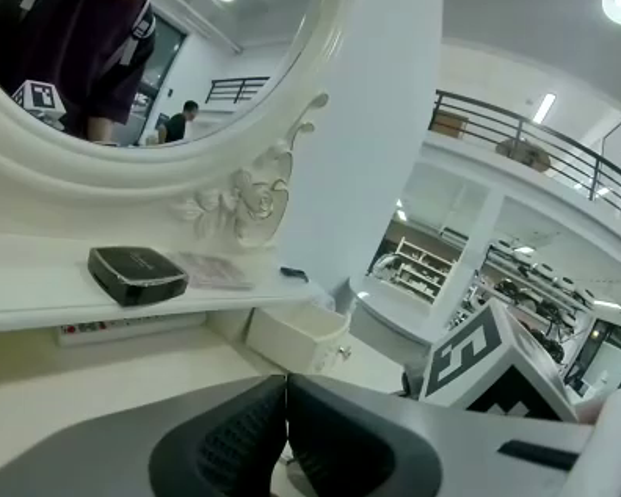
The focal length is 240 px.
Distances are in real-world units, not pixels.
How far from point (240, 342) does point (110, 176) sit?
0.859 ft

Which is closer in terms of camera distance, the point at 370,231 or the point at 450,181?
the point at 370,231

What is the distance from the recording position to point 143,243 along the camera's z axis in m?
0.24

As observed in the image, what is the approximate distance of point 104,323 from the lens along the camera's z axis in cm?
19.0

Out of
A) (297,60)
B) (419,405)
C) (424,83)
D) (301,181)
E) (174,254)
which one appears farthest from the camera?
(424,83)

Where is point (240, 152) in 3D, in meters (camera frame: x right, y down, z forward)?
(-0.091, -0.129, 0.298)

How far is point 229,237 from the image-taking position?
36.1cm

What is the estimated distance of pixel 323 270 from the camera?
2.987 feet

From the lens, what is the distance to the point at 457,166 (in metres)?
3.20

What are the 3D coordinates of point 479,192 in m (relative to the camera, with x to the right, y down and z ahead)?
(2.548, -0.865, 3.225)

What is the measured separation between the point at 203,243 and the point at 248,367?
0.18 metres

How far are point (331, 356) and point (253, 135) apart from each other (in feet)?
1.05

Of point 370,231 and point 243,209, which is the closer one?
point 243,209

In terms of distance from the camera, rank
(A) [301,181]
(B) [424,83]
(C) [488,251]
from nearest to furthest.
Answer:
(A) [301,181] < (B) [424,83] < (C) [488,251]

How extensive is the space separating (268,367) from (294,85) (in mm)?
422

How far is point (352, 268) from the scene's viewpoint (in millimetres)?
1320

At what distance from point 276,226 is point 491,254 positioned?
3703mm

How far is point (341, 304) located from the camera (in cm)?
130.3

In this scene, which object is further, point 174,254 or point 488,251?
point 488,251

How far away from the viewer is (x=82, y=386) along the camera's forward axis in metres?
0.13

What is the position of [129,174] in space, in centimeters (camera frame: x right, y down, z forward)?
(-17.3, -7.4, 18.8)

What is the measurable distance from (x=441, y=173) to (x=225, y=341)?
4110 millimetres

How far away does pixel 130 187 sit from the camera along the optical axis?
19.6 centimetres
